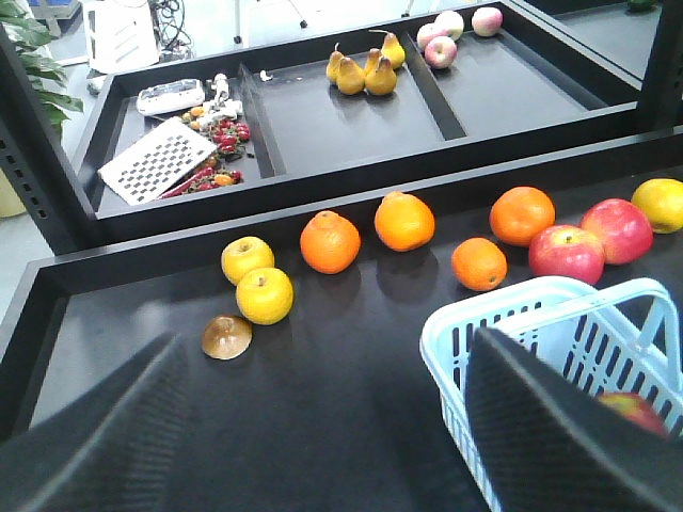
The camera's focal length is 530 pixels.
Q: Looking at this photo, what's the depth of the dark apple @ (x=566, y=250)? (in centimeters) Reply in plain English.
A: The dark apple @ (x=566, y=250) lies at roughly 68.9 cm from the camera.
Q: Estimate the orange @ (x=331, y=239)'s real width, not how big it looks in the image. (in centimeters) Reply in plain English.
A: Width-wise, the orange @ (x=331, y=239) comes in at 8.9 cm.
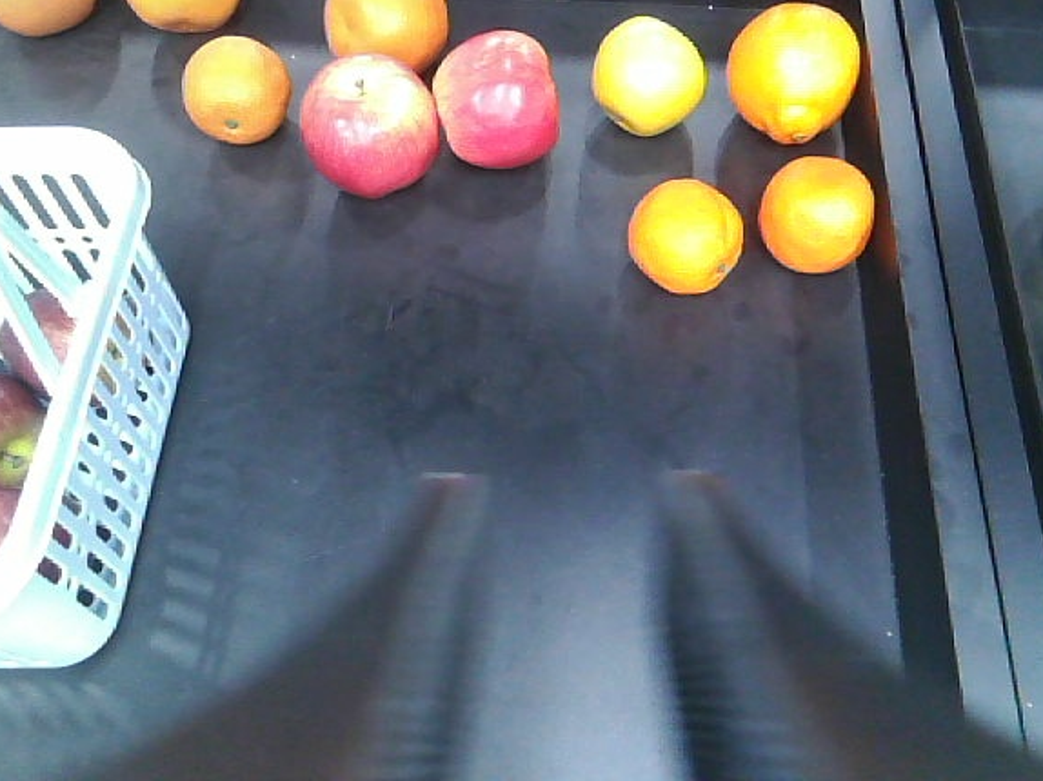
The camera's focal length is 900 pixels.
Q: Looking at this photo, what's the depth of the dark apple @ (x=495, y=91)? (in centimeters) Reply in plain English.
A: The dark apple @ (x=495, y=91) lies at roughly 60.1 cm from the camera.
Q: Estimate the dark apple @ (x=495, y=91)'s real width, not how big it looks in the image. (in centimeters) Reply in plain English.
A: Width-wise, the dark apple @ (x=495, y=91) comes in at 8.2 cm.
